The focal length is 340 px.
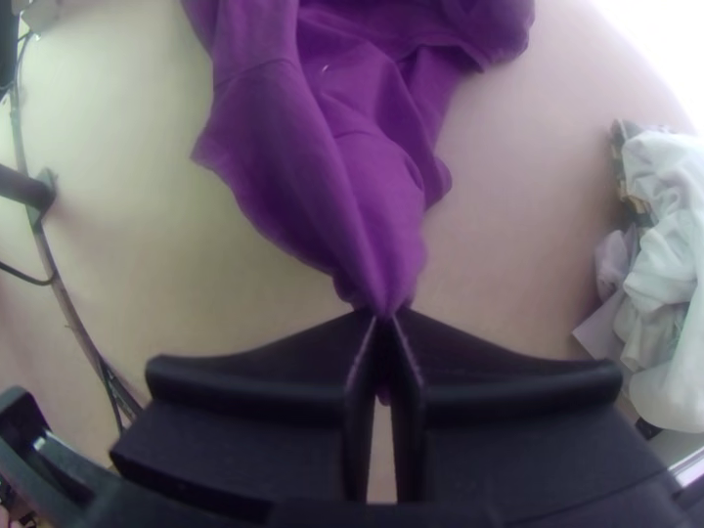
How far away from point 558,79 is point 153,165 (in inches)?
15.82

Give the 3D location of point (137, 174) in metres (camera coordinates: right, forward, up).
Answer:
(-0.188, 0.240, 0.070)

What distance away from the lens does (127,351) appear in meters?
0.231

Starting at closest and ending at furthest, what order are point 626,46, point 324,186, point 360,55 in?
point 324,186 → point 360,55 → point 626,46

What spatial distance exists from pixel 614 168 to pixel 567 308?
0.526 feet

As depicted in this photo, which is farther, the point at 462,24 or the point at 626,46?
the point at 626,46

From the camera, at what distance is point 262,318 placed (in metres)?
0.238

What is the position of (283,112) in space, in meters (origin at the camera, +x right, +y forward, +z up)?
(-0.029, 0.122, 0.059)

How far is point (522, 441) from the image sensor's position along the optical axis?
0.114 feet

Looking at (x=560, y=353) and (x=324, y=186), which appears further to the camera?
(x=560, y=353)

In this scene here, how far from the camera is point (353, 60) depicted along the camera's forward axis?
0.225m

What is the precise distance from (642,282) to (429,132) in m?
0.205

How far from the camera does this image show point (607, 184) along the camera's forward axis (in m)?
0.257

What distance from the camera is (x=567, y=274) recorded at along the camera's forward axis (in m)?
0.250

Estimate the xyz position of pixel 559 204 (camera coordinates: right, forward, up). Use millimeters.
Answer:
(183, 253, 49)

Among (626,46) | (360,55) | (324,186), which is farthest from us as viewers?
(626,46)

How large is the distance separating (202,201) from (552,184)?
0.972 ft

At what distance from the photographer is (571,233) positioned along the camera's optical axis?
0.252 m

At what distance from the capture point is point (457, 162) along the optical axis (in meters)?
0.251

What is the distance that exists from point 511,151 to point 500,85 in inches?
2.70

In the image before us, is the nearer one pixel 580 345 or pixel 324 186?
pixel 324 186

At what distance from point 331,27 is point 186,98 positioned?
0.141m

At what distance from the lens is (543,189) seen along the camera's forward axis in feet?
0.830
